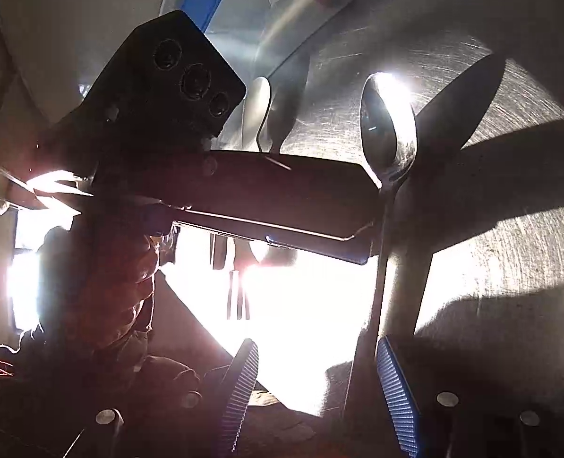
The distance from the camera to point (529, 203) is 7.2 cm.
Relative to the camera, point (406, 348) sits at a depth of 11.1 cm.
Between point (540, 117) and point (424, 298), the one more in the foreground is point (540, 117).
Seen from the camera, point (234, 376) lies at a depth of 8.9 cm.
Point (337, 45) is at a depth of 18.6 cm.
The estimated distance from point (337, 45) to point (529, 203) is 17.8 cm.
